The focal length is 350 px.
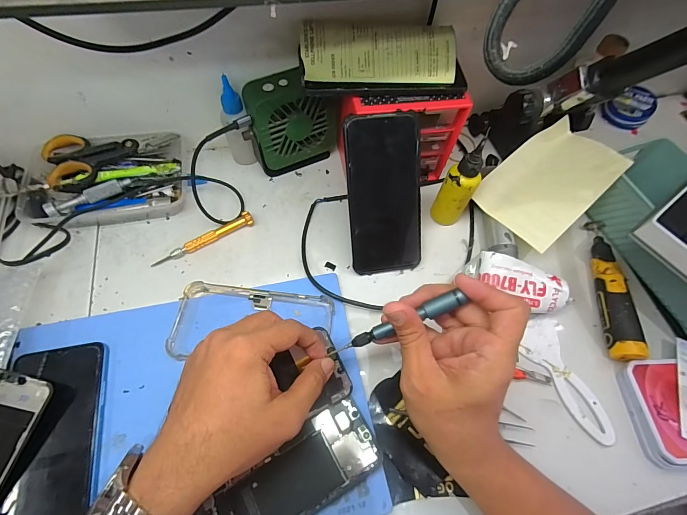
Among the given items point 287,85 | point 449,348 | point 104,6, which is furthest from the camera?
point 287,85

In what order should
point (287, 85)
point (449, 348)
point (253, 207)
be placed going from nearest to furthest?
point (449, 348)
point (287, 85)
point (253, 207)

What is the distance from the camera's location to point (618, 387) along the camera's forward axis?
35.4 cm

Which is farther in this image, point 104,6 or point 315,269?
point 315,269

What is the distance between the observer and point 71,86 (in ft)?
1.185

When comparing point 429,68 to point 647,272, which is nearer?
point 429,68

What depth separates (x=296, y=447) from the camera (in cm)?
29.8

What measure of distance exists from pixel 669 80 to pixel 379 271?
613mm

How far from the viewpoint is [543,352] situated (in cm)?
36.3

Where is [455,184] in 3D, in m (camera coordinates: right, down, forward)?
(0.119, -0.078, 0.372)

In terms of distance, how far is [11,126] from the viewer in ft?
1.230

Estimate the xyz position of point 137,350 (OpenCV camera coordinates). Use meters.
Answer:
(-0.200, 0.090, 0.339)

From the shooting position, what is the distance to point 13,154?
389 mm

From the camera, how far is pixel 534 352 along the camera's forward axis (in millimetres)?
363

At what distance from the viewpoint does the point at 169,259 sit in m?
0.383

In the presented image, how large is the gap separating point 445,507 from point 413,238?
0.249 m

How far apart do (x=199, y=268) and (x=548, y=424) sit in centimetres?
38.6

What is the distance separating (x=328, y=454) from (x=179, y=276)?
9.32 inches

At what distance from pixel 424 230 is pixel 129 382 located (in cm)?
34.5

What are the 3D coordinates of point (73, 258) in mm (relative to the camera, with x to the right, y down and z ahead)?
(-292, 1, 377)

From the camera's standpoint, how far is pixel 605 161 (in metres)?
0.401

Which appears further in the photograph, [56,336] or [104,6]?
[56,336]

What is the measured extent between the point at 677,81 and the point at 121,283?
2.870 ft
